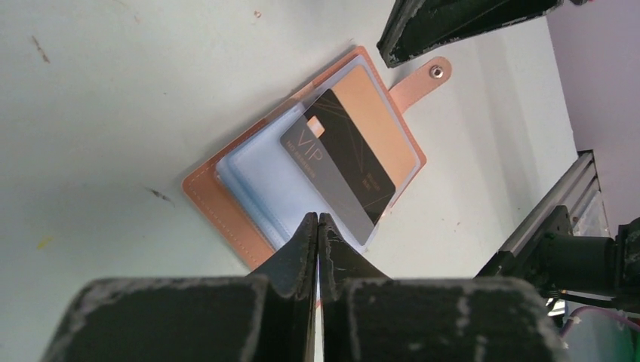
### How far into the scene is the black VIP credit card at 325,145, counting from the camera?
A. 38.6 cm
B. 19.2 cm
B.

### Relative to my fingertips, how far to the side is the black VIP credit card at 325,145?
Right: 0.4 cm

